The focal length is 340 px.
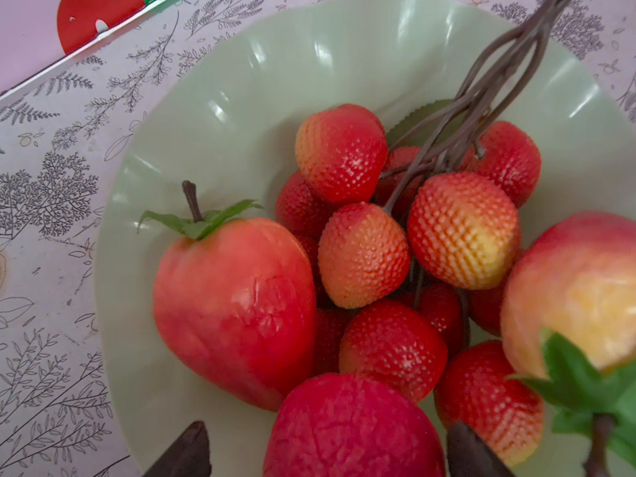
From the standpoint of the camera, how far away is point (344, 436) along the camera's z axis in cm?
7.7

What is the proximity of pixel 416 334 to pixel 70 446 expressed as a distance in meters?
0.19

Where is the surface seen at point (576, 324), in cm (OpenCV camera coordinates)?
(6.5, 2.0, 8.2)

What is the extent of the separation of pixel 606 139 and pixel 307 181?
0.412 ft

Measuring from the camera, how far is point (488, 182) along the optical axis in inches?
4.46

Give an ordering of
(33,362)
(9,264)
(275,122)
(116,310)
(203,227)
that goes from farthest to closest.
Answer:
(9,264) → (33,362) → (275,122) → (116,310) → (203,227)

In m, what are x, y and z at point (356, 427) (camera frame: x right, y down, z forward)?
(0.009, 0.041, 0.078)

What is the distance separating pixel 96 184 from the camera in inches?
8.93

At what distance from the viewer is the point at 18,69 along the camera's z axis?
259 millimetres

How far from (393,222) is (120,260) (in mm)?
111

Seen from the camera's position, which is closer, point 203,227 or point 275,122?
point 203,227

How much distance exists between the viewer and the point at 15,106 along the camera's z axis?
25.6 cm

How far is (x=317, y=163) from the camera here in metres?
0.13

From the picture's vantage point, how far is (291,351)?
0.11 meters

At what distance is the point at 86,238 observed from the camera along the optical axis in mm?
216

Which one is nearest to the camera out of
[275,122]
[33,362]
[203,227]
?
[203,227]

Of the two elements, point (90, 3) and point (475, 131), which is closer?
point (475, 131)

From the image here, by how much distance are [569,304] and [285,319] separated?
0.08 m

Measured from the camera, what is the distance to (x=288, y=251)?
11.7 cm

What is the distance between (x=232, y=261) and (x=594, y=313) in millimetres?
100

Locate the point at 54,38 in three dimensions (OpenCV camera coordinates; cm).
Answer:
(-19.3, -13.8, 26.0)

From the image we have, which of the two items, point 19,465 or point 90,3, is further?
point 90,3

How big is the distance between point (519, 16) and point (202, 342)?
27.1 cm
